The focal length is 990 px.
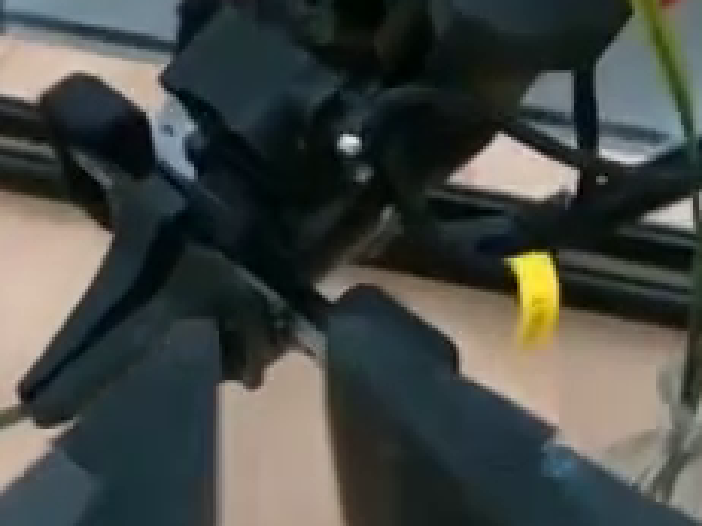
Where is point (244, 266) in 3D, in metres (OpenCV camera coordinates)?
(-0.036, 0.001, 0.324)

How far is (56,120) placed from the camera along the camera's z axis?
357 mm

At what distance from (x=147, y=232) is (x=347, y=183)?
69 millimetres

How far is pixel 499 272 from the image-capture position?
587mm

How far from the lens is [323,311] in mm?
319

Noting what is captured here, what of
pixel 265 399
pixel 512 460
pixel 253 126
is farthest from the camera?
pixel 265 399

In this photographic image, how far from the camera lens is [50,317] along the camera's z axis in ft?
1.668

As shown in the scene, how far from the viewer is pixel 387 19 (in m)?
0.333

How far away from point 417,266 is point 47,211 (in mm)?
223

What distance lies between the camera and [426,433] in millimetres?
79

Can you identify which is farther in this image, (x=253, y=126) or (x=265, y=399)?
(x=265, y=399)

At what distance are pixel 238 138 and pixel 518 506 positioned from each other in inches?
9.42

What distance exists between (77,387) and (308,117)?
4.48 inches

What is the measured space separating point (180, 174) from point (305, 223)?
4.9cm

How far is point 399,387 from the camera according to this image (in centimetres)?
8.8

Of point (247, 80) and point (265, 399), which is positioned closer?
point (247, 80)

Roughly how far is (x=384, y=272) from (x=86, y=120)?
271 millimetres

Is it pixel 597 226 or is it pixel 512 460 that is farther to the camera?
pixel 597 226

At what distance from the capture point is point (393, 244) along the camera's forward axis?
0.586 m

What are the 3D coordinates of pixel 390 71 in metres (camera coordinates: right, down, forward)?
(0.012, -0.065, 0.337)

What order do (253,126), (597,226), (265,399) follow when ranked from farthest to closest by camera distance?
1. (597,226)
2. (265,399)
3. (253,126)

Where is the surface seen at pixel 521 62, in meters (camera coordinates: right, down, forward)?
(0.050, -0.061, 0.306)

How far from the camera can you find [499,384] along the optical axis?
1.762 feet
